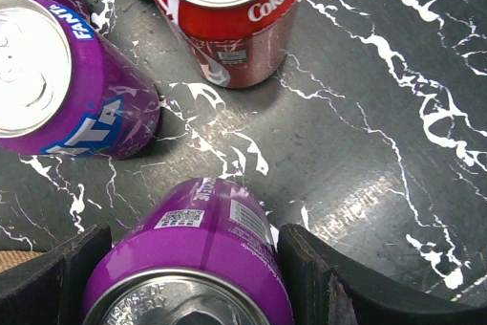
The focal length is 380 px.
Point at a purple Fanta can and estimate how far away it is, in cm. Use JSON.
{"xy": [26, 71], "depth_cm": 14.1}
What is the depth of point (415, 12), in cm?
23.1
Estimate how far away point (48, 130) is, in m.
0.15
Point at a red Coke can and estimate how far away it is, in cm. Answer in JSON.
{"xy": [230, 3], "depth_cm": 13.0}
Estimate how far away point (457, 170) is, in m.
0.23
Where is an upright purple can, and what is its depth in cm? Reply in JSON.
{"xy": [197, 282], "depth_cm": 9.3}
